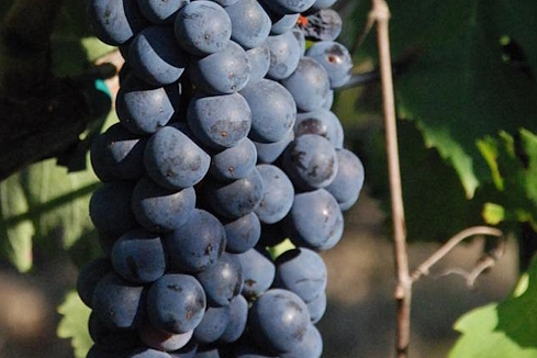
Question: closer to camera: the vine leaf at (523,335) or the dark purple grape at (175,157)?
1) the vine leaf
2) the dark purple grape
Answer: 2

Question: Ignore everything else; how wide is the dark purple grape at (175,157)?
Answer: 15 mm.

